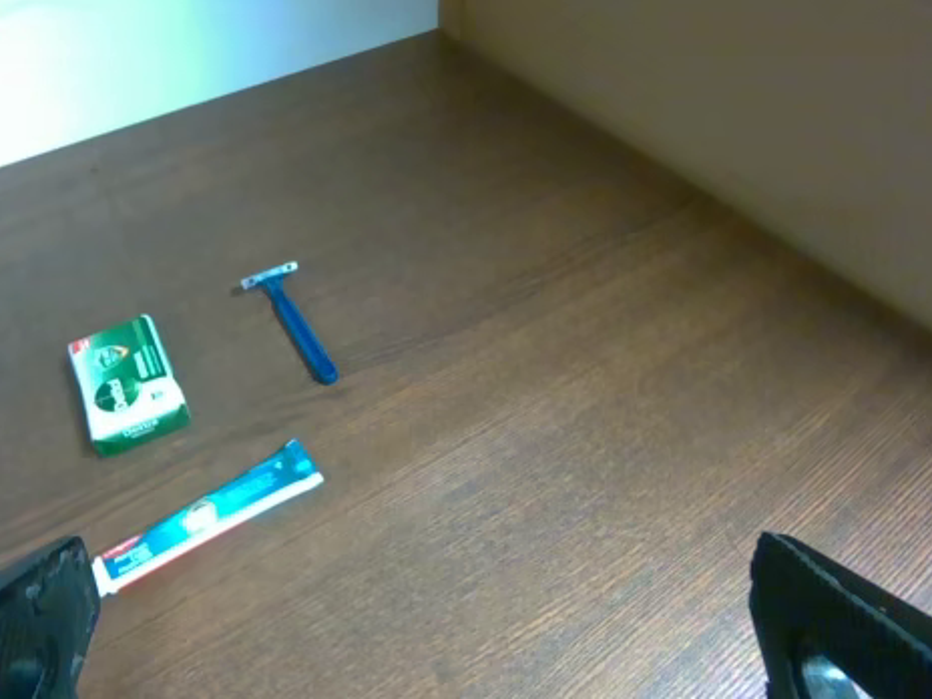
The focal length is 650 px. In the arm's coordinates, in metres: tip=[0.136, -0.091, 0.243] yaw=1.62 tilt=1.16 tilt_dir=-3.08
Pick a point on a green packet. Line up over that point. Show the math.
Green packet: at (133, 398)
Spot straight below the gripper: below the image
Gap right in the image ≈ -0.174 m
Gap up in the image ≈ 0.200 m
Image right, in the arm's axes = (cos(yaw), sin(yaw)) = (cos(1.62), sin(1.62)) = (-0.049, 0.999)
Image up, in the arm's axes = (-sin(yaw), cos(yaw)) = (-0.999, -0.049)
Move = gap right × image right + gap up × image up = -0.174 × (-0.049, 0.999) + 0.200 × (-0.999, -0.049) = (-0.191, -0.184) m
Goal = tip + move = (0.136, -0.091) + (-0.191, -0.184) = (-0.055, -0.275) m
Distance to move = √((-0.191)² + (-0.184)²) = 0.265 m
Already lined up (within 0.02 m)? 0.265 ≥ 0.02, so no
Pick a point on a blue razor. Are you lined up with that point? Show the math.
Blue razor: at (266, 278)
Spot straight below the gripper: below the image
Gap right in the image ≈ -0.115 m
Gap up in the image ≈ 0.326 m
Image right, in the arm's axes = (cos(yaw), sin(yaw)) = (cos(1.62), sin(1.62)) = (-0.049, 0.999)
Image up, in the arm's axes = (-sin(yaw), cos(yaw)) = (-0.999, -0.049)
Move = gap right × image right + gap up × image up = -0.115 × (-0.049, 0.999) + 0.326 × (-0.999, -0.049) = (-0.320, -0.131) m
Goal = tip + move = (0.136, -0.091) + (-0.320, -0.131) = (-0.184, -0.222) m
Distance to move = √((-0.320)² + (-0.131)²) = 0.346 m
Lined up (within 0.02 m)? 0.346 ≥ 0.02, so no
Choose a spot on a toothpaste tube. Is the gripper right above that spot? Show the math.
Toothpaste tube: at (284, 477)
Spot straight below the gripper: below the image
Gap right in the image ≈ -0.078 m
Gap up in the image ≈ 0.155 m
Image right, in the arm's axes = (cos(yaw), sin(yaw)) = (cos(1.62), sin(1.62)) = (-0.049, 0.999)
Image up, in the arm's axes = (-sin(yaw), cos(yaw)) = (-0.999, -0.049)
Move = gap right × image right + gap up × image up = -0.078 × (-0.049, 0.999) + 0.155 × (-0.999, -0.049) = (-0.151, -0.086) m
Goal = tip + move = (0.136, -0.091) + (-0.151, -0.086) = (-0.015, -0.177) m
Distance to move = √((-0.151)² + (-0.086)²) = 0.174 m
Lined up (within 0.02 m)? 0.174 ≥ 0.02, so no
